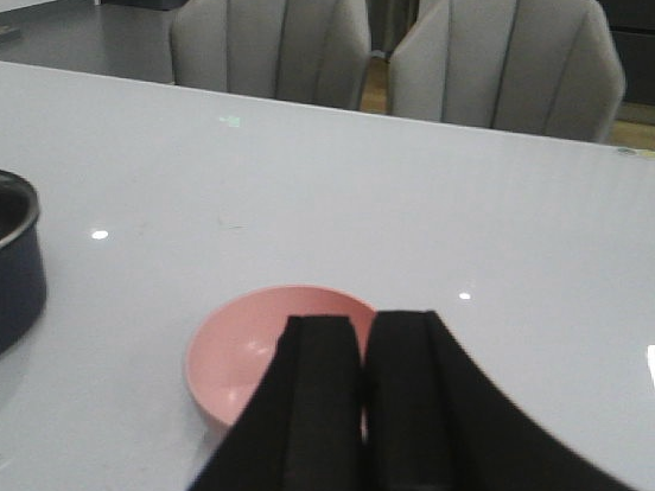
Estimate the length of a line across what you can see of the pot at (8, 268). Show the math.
Actual size ≈ 14.2 cm
Edge pixels: (9, 173), (9, 346)
Size in pixels = 346 - 173 = 173 px
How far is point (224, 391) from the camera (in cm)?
38.6
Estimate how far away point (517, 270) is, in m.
0.57
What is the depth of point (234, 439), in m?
0.08
